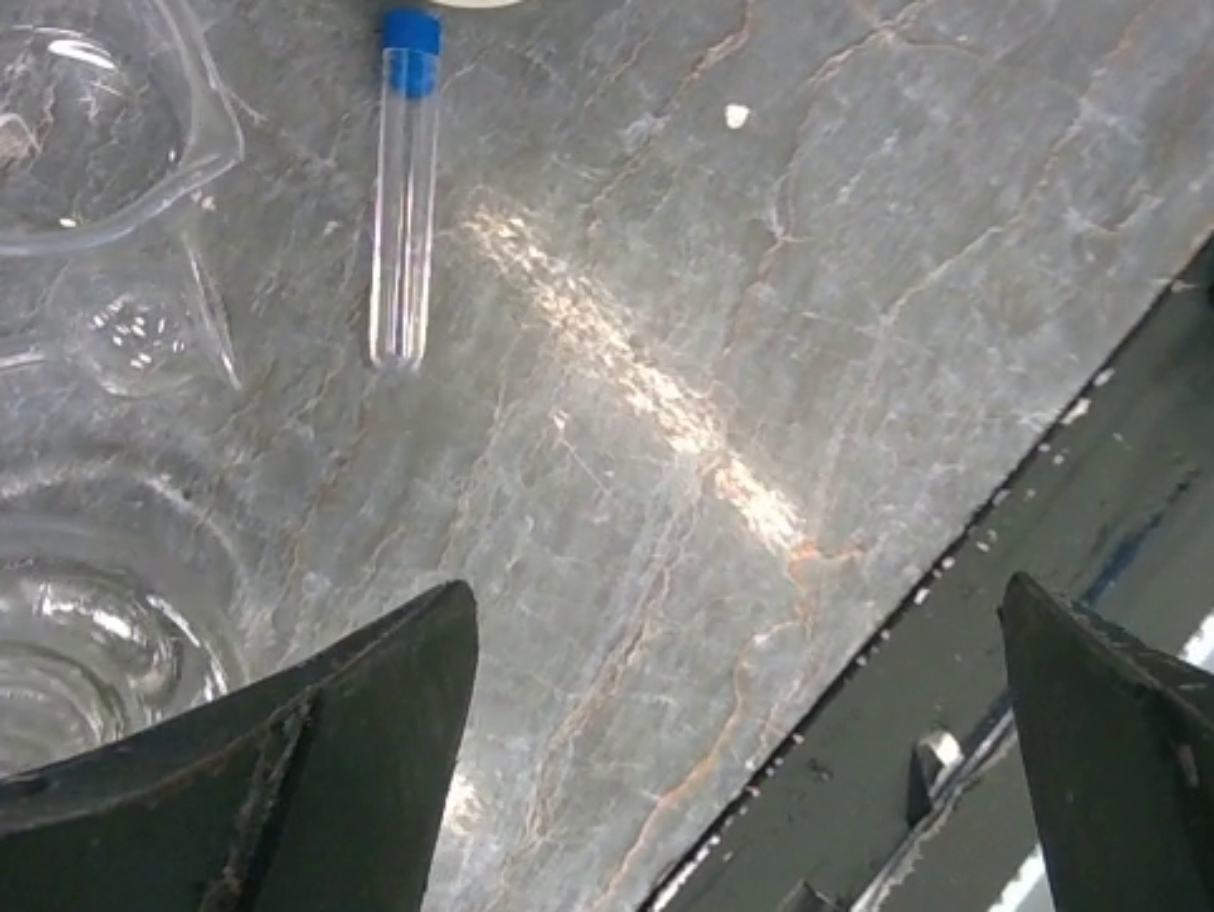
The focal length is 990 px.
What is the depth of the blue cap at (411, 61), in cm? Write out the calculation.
True span ≈ 1.9 cm
Edges: (411, 8), (411, 96)
Span in pixels = 96 - 8 = 88 px
Distance from the camera = focal length * true span / span in pixels = 990 * 1.9 / 88 = 21.4 cm
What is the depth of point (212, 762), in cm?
8.2
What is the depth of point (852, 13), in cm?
28.7
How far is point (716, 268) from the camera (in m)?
0.280
